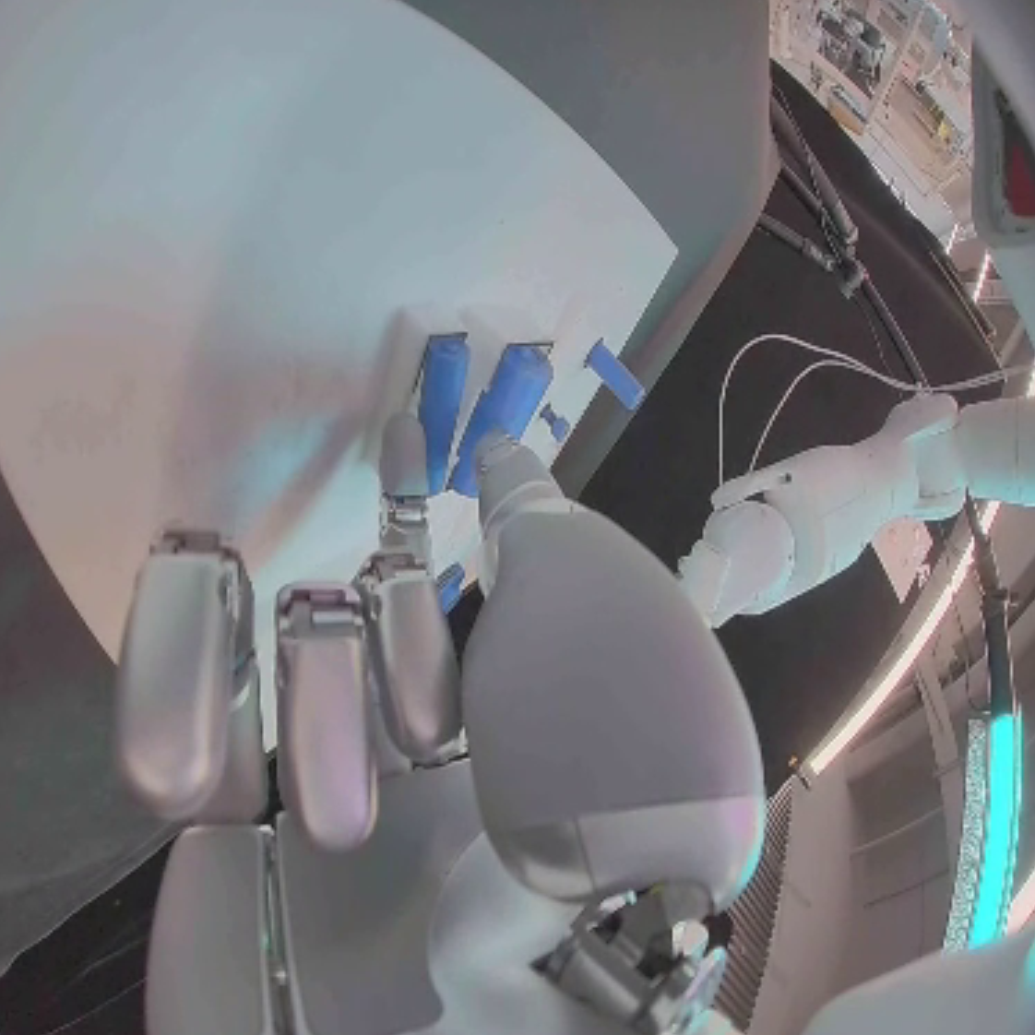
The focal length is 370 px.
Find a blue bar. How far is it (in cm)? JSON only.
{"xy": [521, 380], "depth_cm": 13.5}
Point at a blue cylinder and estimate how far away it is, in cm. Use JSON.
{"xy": [604, 363], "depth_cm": 22.1}
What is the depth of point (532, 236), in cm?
12.2
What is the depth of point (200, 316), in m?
0.06
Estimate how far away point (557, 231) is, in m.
0.13
